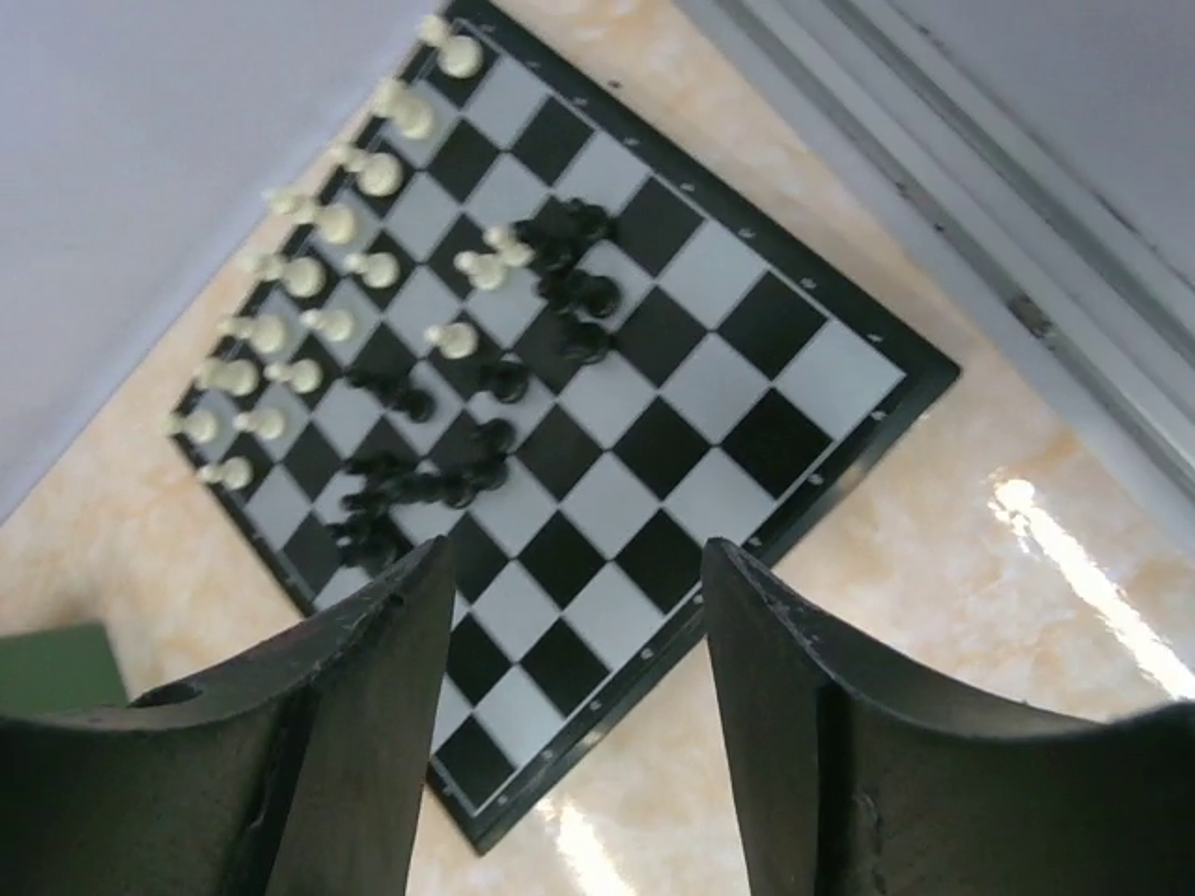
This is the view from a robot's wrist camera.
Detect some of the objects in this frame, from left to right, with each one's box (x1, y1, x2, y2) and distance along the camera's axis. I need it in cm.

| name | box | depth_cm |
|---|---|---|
| white chess piece | [162, 409, 220, 444] | 38.2 |
| chessboard | [172, 0, 958, 851] | 31.4 |
| white chess piece | [194, 357, 260, 396] | 37.2 |
| white chess piece | [198, 457, 252, 491] | 37.3 |
| white chess piece | [218, 315, 288, 355] | 36.6 |
| white chess piece | [233, 407, 286, 441] | 36.7 |
| white chess piece | [265, 358, 323, 394] | 35.6 |
| white chess piece | [301, 310, 355, 342] | 34.8 |
| white chess piece | [332, 142, 403, 196] | 34.2 |
| white chess piece | [345, 252, 401, 289] | 34.1 |
| white chess piece | [372, 78, 435, 140] | 33.3 |
| white chess piece | [418, 15, 484, 78] | 32.7 |
| white chess piece | [424, 323, 480, 360] | 32.2 |
| black chess piece | [439, 472, 478, 510] | 31.8 |
| white chess piece | [454, 252, 506, 291] | 31.5 |
| black chess piece | [472, 418, 515, 457] | 31.2 |
| black chess piece | [480, 360, 530, 403] | 31.0 |
| white chess piece | [484, 226, 536, 267] | 29.9 |
| black chess piece | [560, 319, 612, 366] | 29.5 |
| black chess piece | [566, 198, 614, 245] | 29.8 |

